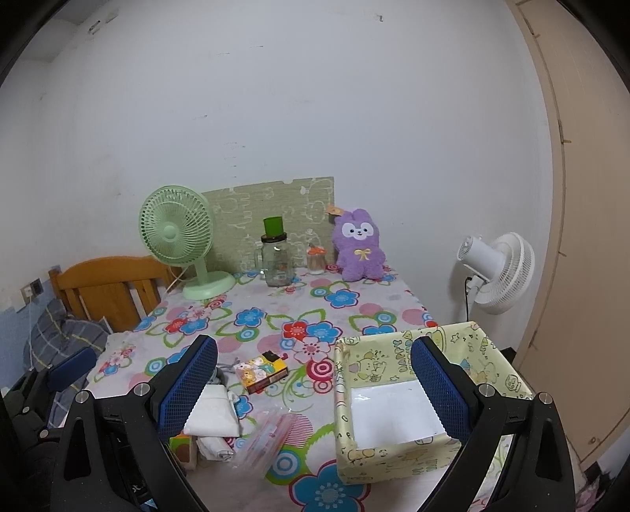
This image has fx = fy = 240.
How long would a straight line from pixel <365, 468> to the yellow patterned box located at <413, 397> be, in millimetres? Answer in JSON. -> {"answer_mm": 160}
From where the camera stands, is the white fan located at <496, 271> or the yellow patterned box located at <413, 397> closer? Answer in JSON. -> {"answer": "yellow patterned box"}
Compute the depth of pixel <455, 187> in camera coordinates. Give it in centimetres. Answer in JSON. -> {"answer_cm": 71.5}
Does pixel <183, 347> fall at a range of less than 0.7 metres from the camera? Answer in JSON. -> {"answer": true}
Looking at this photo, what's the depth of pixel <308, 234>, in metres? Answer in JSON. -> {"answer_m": 0.771}
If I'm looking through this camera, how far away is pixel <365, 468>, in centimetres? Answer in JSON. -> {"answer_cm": 14.6}
